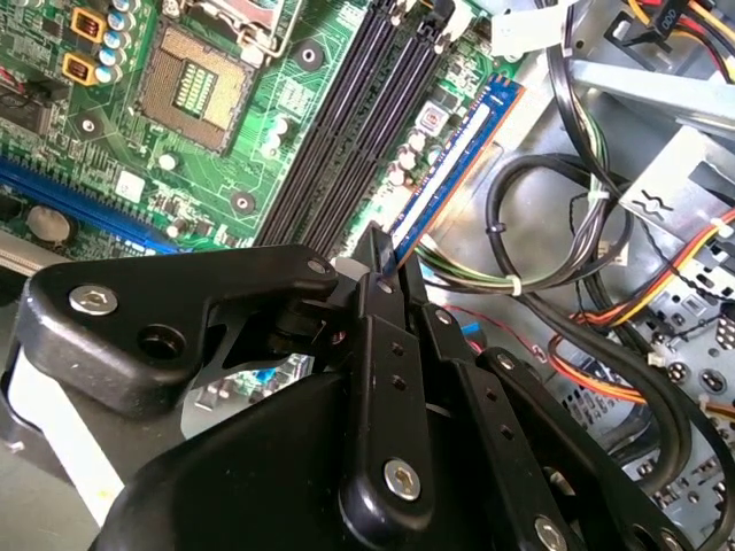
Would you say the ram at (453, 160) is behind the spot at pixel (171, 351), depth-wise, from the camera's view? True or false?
true
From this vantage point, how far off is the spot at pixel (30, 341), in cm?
6.5 centimeters
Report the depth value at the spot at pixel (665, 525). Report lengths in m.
0.081 meters
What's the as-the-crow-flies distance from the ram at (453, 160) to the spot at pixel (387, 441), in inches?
3.8 inches
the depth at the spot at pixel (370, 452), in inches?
2.5 inches
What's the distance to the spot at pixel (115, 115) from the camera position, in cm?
20.4 centimeters
